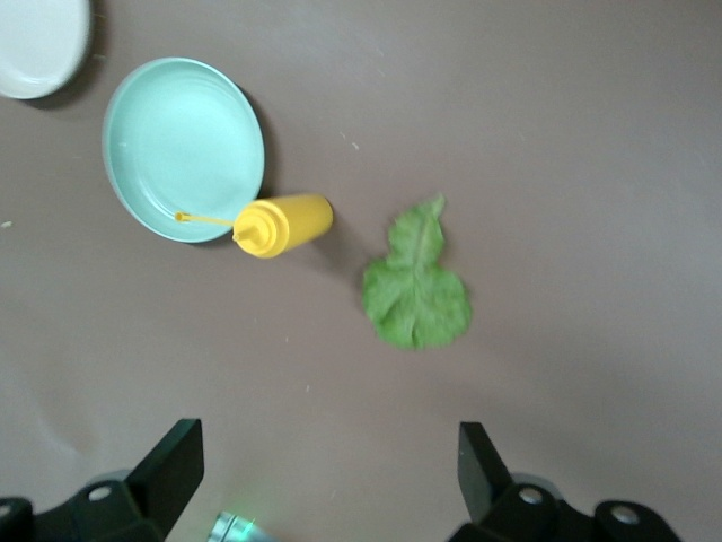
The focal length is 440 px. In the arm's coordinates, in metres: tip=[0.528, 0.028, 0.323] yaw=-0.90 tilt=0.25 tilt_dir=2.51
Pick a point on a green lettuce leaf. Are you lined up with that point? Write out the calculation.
Green lettuce leaf: pixel (417, 307)
Where the gripper would land: (421, 276)
Gap right in the image ≈ -0.004 m
Gap up in the image ≈ -0.037 m
Image right, in the arm's axes = (cos(yaw), sin(yaw)) = (cos(-0.90), sin(-0.90)) = (0.622, -0.783)
Image up, in the arm's axes = (-sin(yaw), cos(yaw)) = (0.783, 0.622)
Move = gap right · image right + gap up · image up = -0.004 · (0.622, -0.783) + (-0.037) · (0.783, 0.622) = (-0.031, -0.020) m
Goal = tip + move = (0.528, 0.028) + (-0.031, -0.020) = (0.497, 0.008) m
Distance to move = √((-0.031)² + (-0.020)²) = 0.037 m
Lined up (within 0.02 m)? 0.037 ≥ 0.02, so no
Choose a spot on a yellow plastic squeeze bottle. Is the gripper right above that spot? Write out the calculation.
Yellow plastic squeeze bottle: pixel (274, 225)
Where the gripper would land: (421, 276)
Gap right in the image ≈ -0.100 m
Gap up in the image ≈ 0.064 m
Image right, in the arm's axes = (cos(yaw), sin(yaw)) = (cos(-0.90), sin(-0.90)) = (0.622, -0.783)
Image up, in the arm's axes = (-sin(yaw), cos(yaw)) = (0.783, 0.622)
Move = gap right · image right + gap up · image up = -0.100 · (0.622, -0.783) + 0.064 · (0.783, 0.622) = (-0.012, 0.118) m
Goal = tip + move = (0.528, 0.028) + (-0.012, 0.118) = (0.516, 0.146) m
Distance to move = √((-0.012)² + 0.118²) = 0.119 m
Lined up (within 0.02 m)? 0.119 ≥ 0.02, so no
